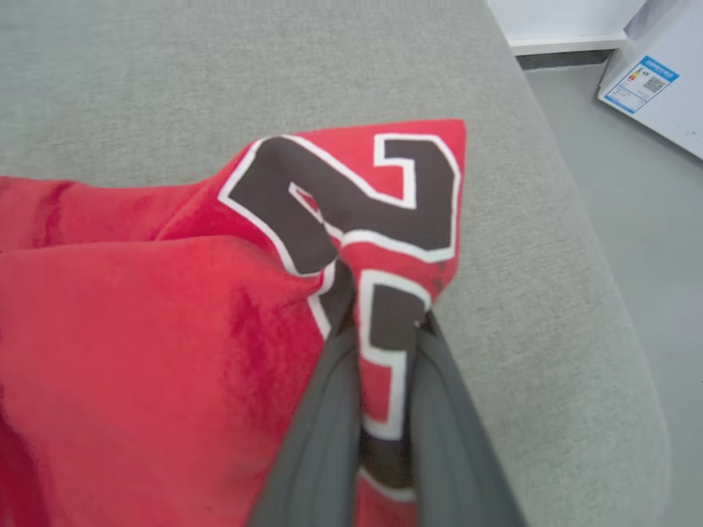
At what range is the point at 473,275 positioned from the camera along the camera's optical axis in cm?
19.2

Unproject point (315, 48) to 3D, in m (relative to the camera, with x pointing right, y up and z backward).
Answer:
(-0.023, 0.137, -0.230)

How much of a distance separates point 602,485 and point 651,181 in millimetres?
735

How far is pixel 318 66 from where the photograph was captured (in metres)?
0.224

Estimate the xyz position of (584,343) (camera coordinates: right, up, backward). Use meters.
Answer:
(0.124, -0.043, -0.182)

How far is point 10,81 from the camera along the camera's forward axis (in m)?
0.203

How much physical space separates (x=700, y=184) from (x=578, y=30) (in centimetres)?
39.8

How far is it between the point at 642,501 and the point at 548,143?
205 millimetres

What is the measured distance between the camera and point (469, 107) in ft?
0.751

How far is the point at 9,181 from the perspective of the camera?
18.1 centimetres

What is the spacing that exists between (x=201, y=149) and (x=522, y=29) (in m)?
0.658

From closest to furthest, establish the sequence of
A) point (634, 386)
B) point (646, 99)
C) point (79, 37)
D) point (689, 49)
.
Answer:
point (634, 386), point (79, 37), point (689, 49), point (646, 99)

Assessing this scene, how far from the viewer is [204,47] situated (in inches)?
8.71

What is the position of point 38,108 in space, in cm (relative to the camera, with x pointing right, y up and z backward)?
(-16.8, 8.3, -19.8)

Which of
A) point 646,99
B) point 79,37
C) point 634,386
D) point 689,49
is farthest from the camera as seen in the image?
point 646,99

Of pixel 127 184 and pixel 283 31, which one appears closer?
pixel 127 184

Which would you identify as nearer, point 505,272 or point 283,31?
point 505,272

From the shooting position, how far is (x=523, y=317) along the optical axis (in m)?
0.186

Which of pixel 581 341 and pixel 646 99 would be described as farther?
pixel 646 99

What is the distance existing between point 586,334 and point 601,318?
0.047 feet

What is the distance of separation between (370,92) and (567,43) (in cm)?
65.3

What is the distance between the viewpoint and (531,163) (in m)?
0.217

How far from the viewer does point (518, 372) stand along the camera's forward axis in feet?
0.578
